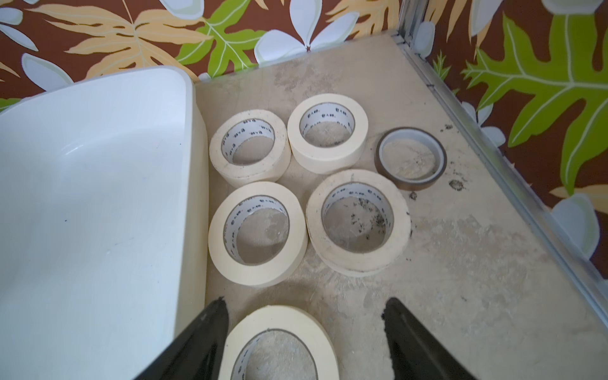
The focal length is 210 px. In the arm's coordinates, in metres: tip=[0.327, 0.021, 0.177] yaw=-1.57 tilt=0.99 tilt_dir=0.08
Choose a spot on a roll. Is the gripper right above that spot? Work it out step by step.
Roll: at (279, 342)
Spot straight below the gripper: (320, 317)
Offset right in the image: about -0.045 m
Offset up in the image: about -0.022 m
Image right, in the arm's axes = (cos(yaw), sin(yaw)) = (cos(-1.57), sin(-1.57)) = (0.001, -1.000)
Image up, in the arm's axes = (-sin(yaw), cos(yaw)) = (1.000, 0.001)
Move = offset right * image right + offset up * image up = -0.045 * (0.001, -1.000) + (-0.022) * (1.000, 0.001) = (-0.022, 0.045) m
Target = tip + move = (0.327, 0.021) + (-0.022, 0.045) = (0.305, 0.066) m
Distance to move = sqrt((-0.022)^2 + 0.045^2) = 0.050 m
Lined up (within 0.02 m)? 0.050 >= 0.02, so no
